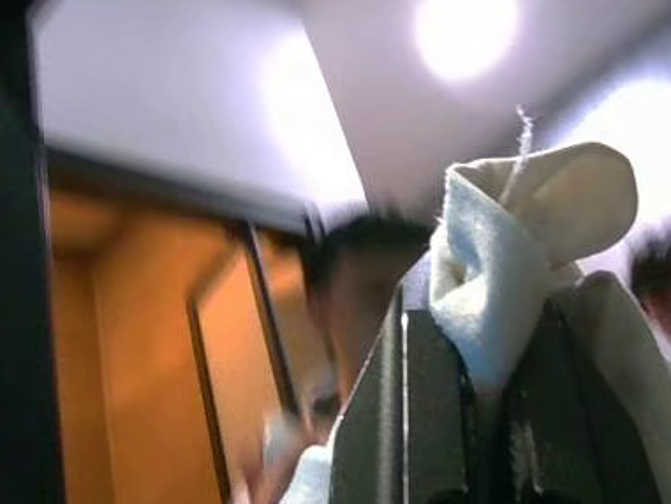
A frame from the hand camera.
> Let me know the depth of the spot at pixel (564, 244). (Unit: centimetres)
About 9.5 centimetres.
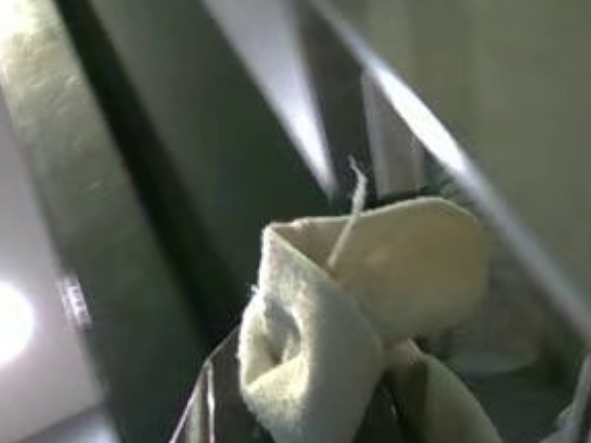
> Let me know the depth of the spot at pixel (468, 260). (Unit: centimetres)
About 9.5 centimetres.
